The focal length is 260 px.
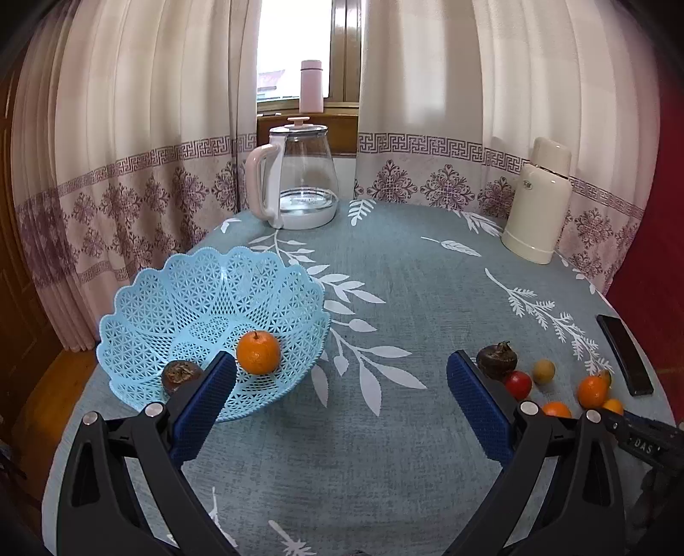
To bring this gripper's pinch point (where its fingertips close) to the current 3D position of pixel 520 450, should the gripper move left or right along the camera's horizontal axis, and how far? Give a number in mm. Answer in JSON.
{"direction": "right", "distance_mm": 48}

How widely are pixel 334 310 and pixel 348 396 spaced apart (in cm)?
11.2

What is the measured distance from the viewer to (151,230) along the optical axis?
0.68m

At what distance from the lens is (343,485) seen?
0.14 meters

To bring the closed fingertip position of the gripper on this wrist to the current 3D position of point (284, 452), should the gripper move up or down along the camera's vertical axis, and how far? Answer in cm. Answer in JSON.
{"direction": "down", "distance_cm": 8.9}

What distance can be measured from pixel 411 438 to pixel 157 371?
22.6 centimetres

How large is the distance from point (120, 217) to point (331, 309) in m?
0.95

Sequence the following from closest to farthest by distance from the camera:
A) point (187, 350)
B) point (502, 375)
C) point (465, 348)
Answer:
point (502, 375), point (187, 350), point (465, 348)

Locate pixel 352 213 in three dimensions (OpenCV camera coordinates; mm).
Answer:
(27, -142, 545)

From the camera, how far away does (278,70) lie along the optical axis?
0.63m

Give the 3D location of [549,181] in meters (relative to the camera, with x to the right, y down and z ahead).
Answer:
(0.388, -0.182, 0.346)

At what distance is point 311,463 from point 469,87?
0.75m

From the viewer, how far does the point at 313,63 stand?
19.91 inches

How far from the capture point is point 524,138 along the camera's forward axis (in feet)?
1.64

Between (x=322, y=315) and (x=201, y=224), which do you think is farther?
(x=201, y=224)

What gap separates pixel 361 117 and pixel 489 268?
0.43m

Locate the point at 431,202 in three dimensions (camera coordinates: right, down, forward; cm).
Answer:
(24.4, -20.7, 65.1)

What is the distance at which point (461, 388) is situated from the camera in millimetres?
94

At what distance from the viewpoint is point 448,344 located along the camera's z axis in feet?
0.83

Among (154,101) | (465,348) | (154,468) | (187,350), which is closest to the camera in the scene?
(154,468)

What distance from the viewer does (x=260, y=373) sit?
0.20m

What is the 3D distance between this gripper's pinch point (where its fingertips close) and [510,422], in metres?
0.09

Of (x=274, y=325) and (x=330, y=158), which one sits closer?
(x=274, y=325)

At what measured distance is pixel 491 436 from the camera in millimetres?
66

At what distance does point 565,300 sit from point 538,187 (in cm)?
21.1

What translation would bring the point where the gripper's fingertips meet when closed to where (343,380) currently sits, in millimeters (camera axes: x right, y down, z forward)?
(4, 53, 88)

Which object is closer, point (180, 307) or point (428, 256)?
point (180, 307)
